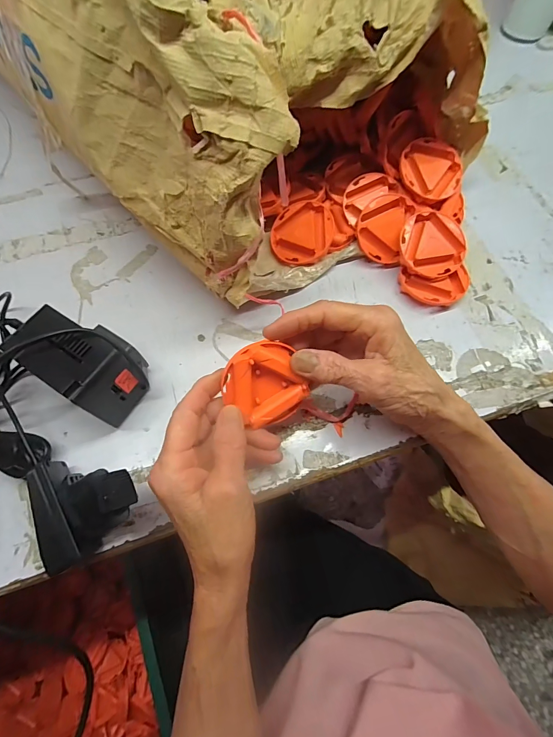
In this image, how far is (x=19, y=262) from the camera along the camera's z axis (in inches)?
13.47

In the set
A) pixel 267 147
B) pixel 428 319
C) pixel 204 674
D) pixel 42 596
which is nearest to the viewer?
pixel 267 147

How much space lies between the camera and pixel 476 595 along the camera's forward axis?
80.9 cm

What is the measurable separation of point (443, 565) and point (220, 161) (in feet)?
3.28

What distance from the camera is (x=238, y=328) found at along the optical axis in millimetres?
317

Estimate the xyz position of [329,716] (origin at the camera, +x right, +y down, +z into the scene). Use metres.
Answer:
(0.043, 0.281, 0.283)

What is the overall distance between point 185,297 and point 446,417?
24.8 centimetres

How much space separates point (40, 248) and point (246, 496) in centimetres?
34.2

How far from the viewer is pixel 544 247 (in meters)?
0.36

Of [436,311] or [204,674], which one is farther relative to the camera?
[436,311]

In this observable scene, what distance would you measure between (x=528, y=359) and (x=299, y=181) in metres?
0.29

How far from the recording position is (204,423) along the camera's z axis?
23.6 centimetres

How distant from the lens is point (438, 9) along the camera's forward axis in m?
0.23

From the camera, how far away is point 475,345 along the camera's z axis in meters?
0.32

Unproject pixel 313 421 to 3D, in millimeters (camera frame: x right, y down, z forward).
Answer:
(31, 44, 285)

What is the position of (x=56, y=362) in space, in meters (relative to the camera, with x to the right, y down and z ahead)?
(-0.146, -0.004, 0.219)

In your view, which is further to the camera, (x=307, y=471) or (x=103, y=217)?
(x=103, y=217)

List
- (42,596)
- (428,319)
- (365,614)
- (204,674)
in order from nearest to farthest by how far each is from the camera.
(204,674) → (428,319) → (365,614) → (42,596)

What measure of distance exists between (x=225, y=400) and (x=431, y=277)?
225 millimetres

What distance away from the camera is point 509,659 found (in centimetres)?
89.3

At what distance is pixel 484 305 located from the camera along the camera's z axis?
33.3 cm

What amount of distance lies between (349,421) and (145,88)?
0.27 metres

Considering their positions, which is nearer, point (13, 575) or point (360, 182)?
point (13, 575)
